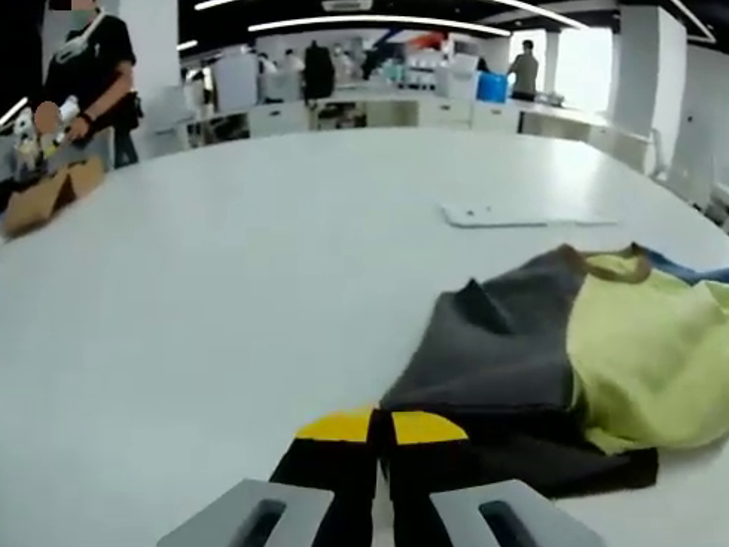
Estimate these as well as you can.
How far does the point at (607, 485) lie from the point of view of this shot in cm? 10.0 cm
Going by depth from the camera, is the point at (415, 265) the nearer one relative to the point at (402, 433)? no
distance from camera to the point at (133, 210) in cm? 44.2 cm
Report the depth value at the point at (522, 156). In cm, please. 60.4 cm
